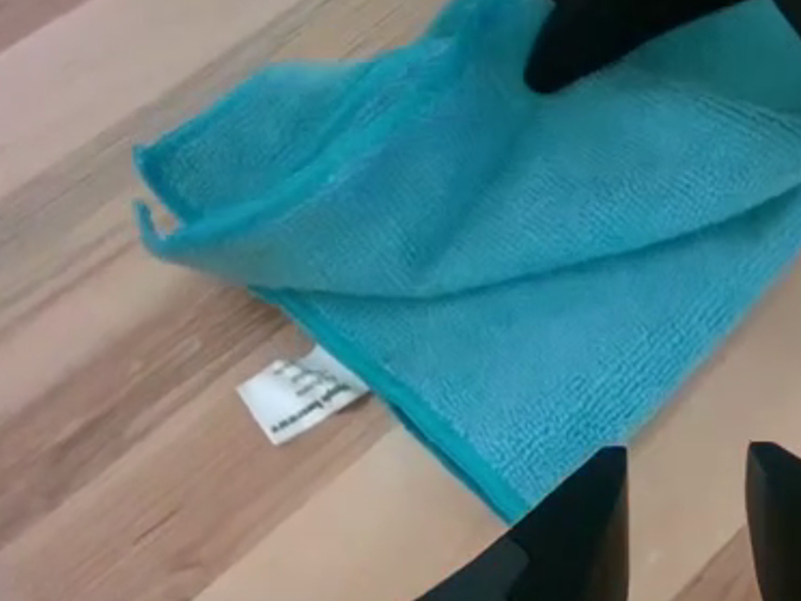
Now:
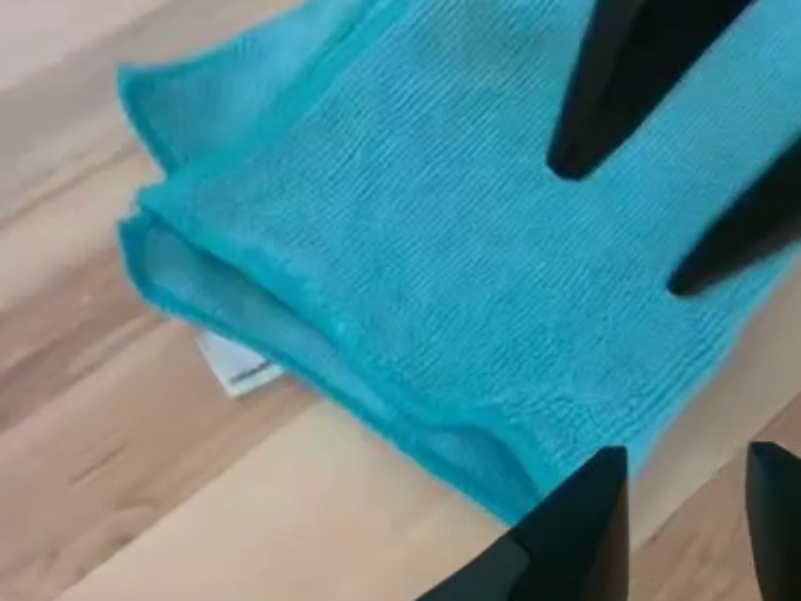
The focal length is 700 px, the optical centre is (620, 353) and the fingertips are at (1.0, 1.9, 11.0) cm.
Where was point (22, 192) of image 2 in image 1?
[69, 267]
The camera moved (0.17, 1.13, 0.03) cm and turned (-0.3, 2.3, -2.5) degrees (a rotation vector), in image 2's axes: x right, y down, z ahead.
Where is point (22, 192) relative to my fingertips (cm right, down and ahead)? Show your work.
Match in image 1: (69, 267)
Lens distortion: small
With the camera's turn undone = (69, 267) rotated by (0.3, -2.3, 2.5) degrees = (26, 235)
Disparity in y = 235 - 192 = 43 px
Pixels from centre = 235 - 353 = -118 px
Depth = (focal length * move down - pixels from centre * move ahead) / disparity = (700 * 1.13 - (-118) * 0.03) / 43 = (791 - (-3.54)) / 43 = 794.54 / 43 = 18.5 cm
Right of the camera ~ -16.0 cm
Down from the camera ~ -4.3 cm
Offset = (right, down, depth) - fingertips = (-16.0, -4.3, 18.5) - (1.0, 1.9, 11.0) = (-17.0, -6.2, 7.5) cm
Is that point where the fingertips would close? no
